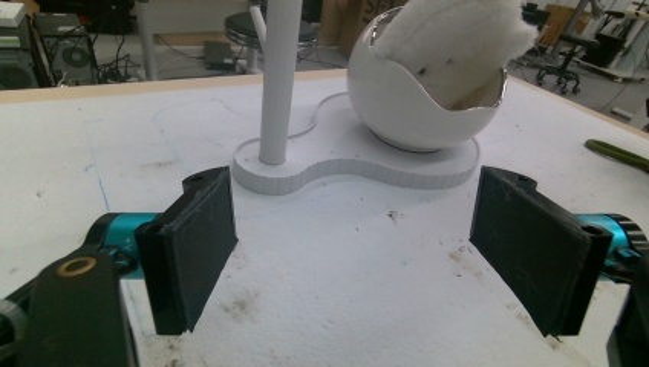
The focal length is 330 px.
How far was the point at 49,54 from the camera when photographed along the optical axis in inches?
49.24

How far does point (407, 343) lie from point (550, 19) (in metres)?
4.443

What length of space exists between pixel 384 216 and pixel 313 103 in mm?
188

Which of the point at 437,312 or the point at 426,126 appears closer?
the point at 437,312

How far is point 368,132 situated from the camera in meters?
0.321

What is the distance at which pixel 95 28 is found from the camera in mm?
2151

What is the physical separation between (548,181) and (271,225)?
286 millimetres

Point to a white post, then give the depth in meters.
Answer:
(279,77), 0.215 meters

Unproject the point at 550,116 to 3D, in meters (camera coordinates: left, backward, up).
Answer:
(-0.334, -0.488, 0.099)

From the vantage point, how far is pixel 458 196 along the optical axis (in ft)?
0.928

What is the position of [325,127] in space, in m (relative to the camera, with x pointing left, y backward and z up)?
(0.000, -0.314, 0.053)

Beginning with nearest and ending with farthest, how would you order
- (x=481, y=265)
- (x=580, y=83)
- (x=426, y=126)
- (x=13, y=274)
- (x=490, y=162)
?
(x=13, y=274) < (x=481, y=265) < (x=426, y=126) < (x=490, y=162) < (x=580, y=83)

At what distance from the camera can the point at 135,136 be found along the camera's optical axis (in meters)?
0.274

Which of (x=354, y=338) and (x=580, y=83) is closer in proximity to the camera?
(x=354, y=338)

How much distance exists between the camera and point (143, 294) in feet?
0.548

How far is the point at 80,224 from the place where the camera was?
19.5cm

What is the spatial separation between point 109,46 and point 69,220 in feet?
7.726

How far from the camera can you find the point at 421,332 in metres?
0.176

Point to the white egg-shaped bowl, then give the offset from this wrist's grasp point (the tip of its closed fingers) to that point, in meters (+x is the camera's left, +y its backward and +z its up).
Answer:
(417, 107), offset (-0.060, -0.136, 0.065)
